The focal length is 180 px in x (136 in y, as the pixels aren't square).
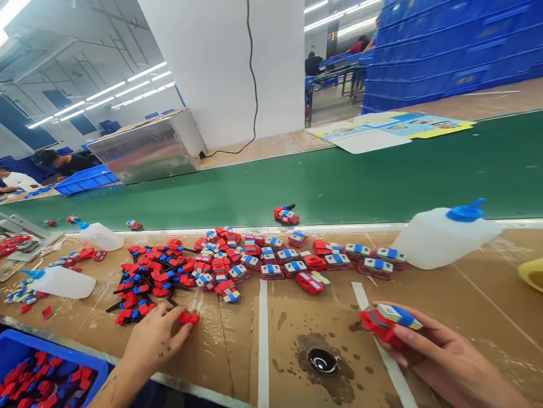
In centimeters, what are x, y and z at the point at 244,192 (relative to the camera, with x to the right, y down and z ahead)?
(-22.2, -13.4, 155.0)

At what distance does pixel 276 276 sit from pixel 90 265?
65.4 centimetres

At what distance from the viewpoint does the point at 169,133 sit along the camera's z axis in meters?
0.791

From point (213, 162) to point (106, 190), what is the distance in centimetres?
91.8

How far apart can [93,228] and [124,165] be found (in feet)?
5.380

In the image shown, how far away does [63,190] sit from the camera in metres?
1.007

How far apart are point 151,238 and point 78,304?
323 mm

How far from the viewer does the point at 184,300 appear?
1.288 feet

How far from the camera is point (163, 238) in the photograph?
548mm

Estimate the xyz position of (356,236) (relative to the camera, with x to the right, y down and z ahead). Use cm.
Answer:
(19.1, 10.5, 54.4)

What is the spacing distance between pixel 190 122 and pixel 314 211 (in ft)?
3.987

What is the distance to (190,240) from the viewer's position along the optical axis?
0.546 m

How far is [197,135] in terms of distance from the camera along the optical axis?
1.050 m

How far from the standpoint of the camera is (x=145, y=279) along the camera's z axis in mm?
388

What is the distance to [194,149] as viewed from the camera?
0.981 metres

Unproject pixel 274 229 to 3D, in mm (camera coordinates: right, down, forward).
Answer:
(5, 100, 567)

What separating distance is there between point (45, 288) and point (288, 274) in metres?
0.615

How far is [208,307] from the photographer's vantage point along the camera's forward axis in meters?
0.379
